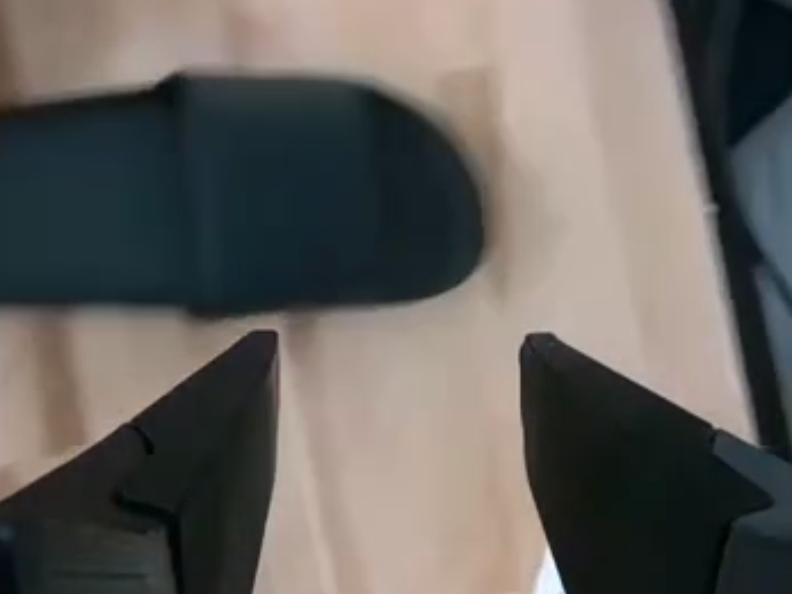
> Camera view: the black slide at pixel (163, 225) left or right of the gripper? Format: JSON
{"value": "left"}
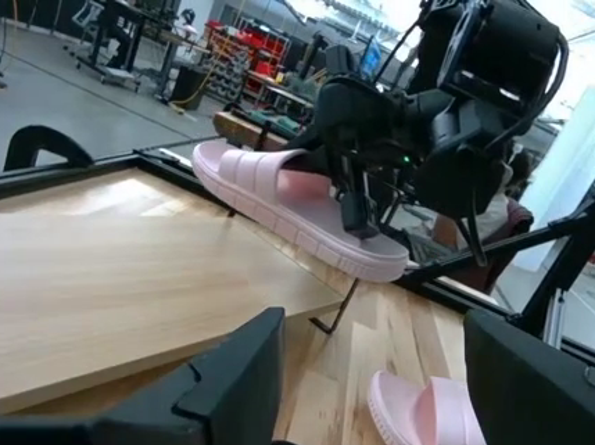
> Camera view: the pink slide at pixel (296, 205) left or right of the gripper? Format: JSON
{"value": "left"}
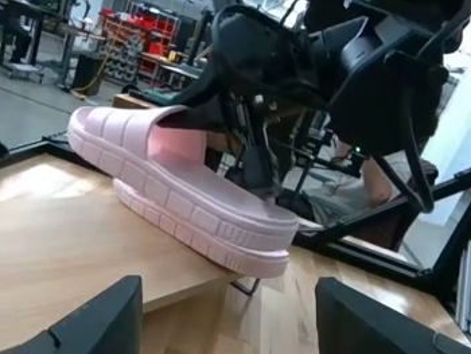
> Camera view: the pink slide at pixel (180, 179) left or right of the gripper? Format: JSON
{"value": "left"}
